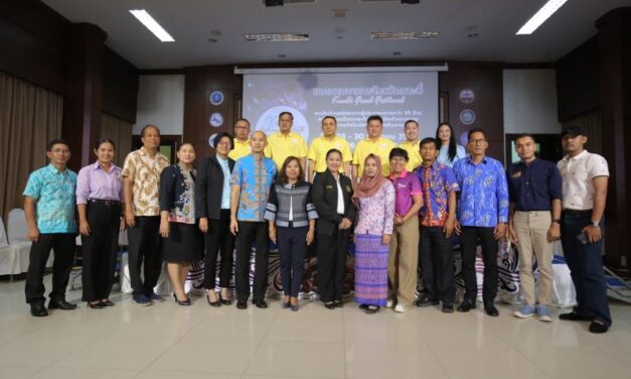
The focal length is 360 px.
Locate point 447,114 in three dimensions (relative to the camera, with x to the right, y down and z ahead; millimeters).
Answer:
(2683, -1526, 7293)

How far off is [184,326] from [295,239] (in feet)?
3.61

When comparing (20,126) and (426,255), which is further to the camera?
(20,126)

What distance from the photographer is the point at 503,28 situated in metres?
6.10

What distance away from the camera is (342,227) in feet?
10.3

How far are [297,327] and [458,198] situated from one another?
183cm

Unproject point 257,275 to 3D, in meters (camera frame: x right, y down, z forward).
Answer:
(-0.52, 0.77, 3.21)

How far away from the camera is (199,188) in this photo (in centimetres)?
320

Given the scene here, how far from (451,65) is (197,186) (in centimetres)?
618

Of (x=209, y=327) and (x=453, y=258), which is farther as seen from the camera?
(x=453, y=258)

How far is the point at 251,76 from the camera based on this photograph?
24.7 ft

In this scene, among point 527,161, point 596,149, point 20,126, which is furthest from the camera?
point 596,149

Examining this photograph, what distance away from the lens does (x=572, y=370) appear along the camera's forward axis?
2.01 metres

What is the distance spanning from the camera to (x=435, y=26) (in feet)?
19.9

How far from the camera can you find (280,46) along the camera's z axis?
6828mm

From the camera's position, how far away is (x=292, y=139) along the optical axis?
434 cm

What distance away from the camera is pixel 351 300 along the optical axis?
350 centimetres

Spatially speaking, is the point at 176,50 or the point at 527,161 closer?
the point at 527,161

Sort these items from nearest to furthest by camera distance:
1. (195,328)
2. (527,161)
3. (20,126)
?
(195,328) < (527,161) < (20,126)

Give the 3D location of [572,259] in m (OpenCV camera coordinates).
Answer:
(2.13, 0.58, 2.97)

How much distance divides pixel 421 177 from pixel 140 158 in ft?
8.51

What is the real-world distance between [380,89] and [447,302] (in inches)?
203

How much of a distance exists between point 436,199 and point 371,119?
1224 mm
